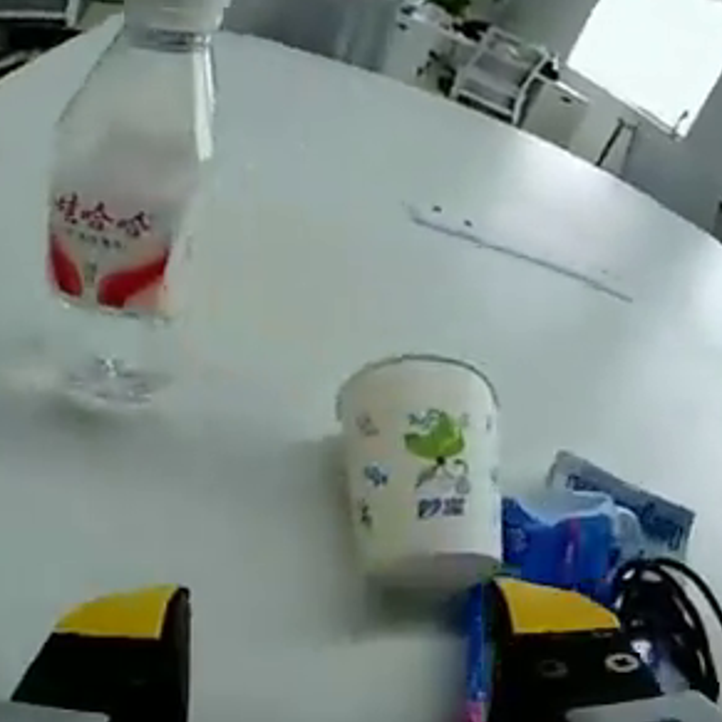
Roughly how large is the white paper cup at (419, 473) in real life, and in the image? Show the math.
Physical size ~ 8.8 cm
Opposite edges: (416, 355), (423, 583)
Size in pixels = sqrt((423 - 416)**2 + (583 - 355)**2) = 228 px
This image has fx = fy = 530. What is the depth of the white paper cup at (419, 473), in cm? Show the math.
Depth = focal length * physical size / size in pixels = 530 * 8.8 / 228 = 20.5 cm
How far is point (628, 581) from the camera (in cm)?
20.4
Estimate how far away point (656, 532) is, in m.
0.245
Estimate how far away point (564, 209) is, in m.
0.658
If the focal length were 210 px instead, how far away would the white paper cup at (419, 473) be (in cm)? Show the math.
Depth = focal length * physical size / size in pixels = 210 * 8.8 / 228 = 8.1 cm
